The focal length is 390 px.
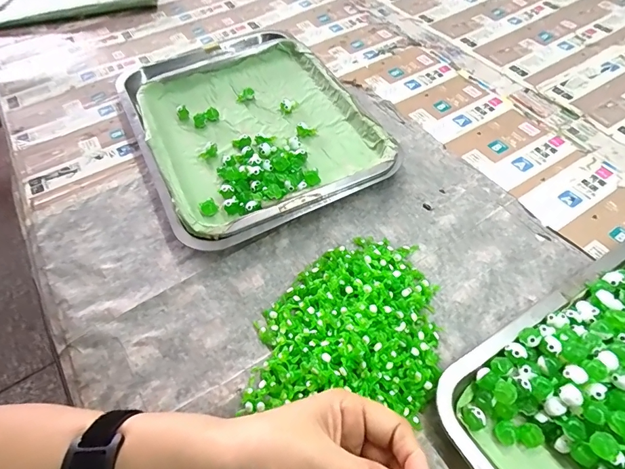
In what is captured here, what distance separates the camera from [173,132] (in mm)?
477

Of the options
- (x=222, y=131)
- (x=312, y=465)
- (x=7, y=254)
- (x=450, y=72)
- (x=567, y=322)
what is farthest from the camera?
(x=7, y=254)

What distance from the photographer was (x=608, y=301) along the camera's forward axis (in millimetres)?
310

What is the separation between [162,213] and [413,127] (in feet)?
1.052

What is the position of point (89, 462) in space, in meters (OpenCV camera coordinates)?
(-0.132, 0.135, 0.230)

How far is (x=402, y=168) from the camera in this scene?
44.6cm

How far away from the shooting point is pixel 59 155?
482mm

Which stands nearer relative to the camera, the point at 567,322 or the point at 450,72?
the point at 567,322

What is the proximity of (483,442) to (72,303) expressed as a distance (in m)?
0.366

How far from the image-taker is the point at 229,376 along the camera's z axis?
320 millimetres

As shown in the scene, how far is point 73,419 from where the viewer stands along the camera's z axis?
259 millimetres

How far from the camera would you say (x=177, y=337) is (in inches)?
13.35

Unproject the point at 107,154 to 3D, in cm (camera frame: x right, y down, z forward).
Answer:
(-25.2, -9.8, 47.7)

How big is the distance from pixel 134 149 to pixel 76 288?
19.4 centimetres

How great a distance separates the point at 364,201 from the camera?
0.427 metres

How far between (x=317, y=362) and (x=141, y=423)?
126mm

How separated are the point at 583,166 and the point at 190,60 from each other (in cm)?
51.9

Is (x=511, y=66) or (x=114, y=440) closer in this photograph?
(x=114, y=440)

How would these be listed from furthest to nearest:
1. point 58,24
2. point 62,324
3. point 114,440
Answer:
point 58,24, point 62,324, point 114,440

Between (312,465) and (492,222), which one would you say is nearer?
(312,465)

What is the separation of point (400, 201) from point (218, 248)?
19.7 centimetres

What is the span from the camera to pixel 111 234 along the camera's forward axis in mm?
407

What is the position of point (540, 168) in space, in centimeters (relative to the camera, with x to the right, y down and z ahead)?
(26.1, -7.6, 44.6)
